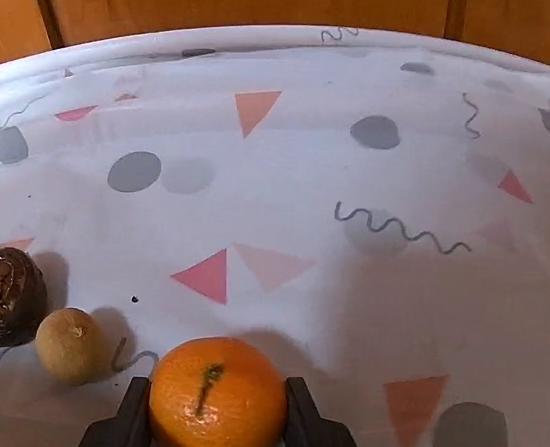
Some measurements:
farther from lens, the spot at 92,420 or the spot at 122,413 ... The spot at 92,420.
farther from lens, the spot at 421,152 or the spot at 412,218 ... The spot at 421,152.
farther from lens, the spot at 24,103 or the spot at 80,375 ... The spot at 24,103.
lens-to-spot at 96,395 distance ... 11.5 cm.
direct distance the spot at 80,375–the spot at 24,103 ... 27.6 cm.
